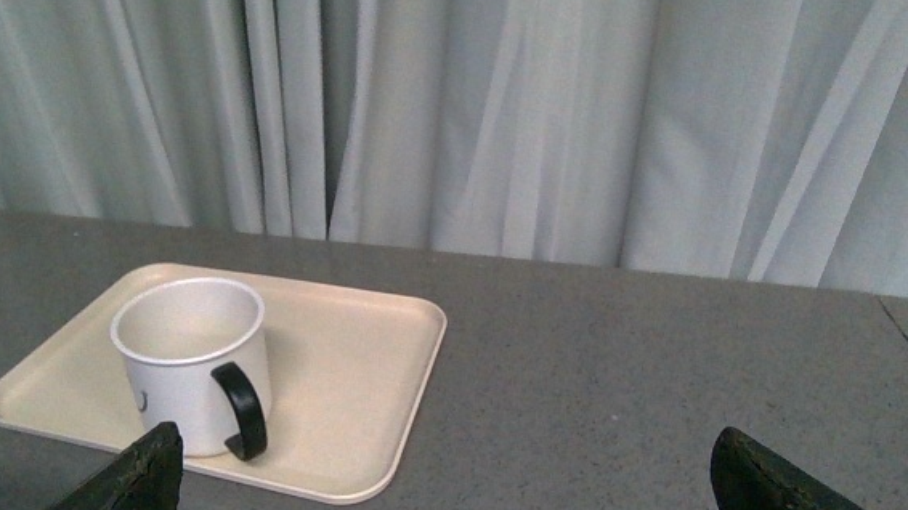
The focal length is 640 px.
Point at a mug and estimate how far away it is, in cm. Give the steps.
Pixel: (190, 337)
Endpoints: (184, 279), (199, 456)
Size in the image = sqrt((199 - 184)**2 + (456 - 279)**2) = 178 px
Actual size ~ 12.0 cm
Distance = focal length * actual size / size in the image = 640 * 12.0 / 178 = 43.1 cm
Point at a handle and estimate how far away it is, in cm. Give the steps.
Pixel: (246, 445)
Endpoints: (231, 362), (250, 458)
Size in the image = sqrt((250 - 231)**2 + (458 - 362)**2) = 98 px
Actual size ~ 6.0 cm
Distance = focal length * actual size / size in the image = 640 * 6.0 / 98 = 39.2 cm
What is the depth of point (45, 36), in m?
0.645
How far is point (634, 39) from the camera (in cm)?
53.1
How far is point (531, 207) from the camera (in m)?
0.610
